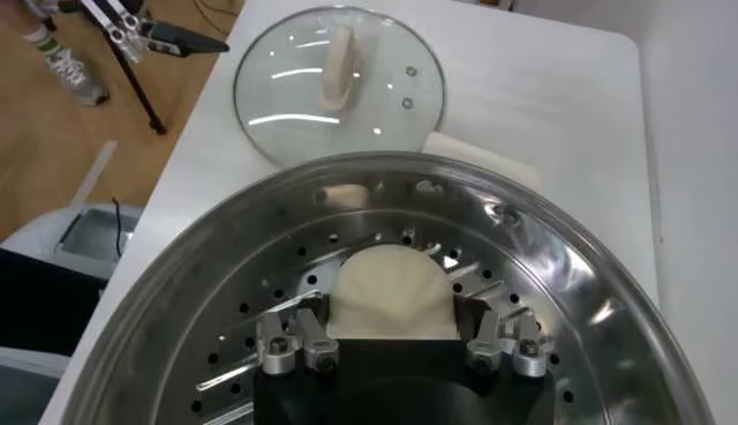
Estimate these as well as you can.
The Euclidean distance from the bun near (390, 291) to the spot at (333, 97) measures three hundred six millimetres.
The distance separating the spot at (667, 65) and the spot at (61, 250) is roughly one thousand two hundred seventy-eight millimetres.
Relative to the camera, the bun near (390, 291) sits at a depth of two hundred thirty-two millimetres.
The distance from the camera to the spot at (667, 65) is five hundred fifteen millimetres.
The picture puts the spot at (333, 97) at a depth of four hundred sixty-four millimetres.
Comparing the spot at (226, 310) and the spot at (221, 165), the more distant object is the spot at (221, 165).
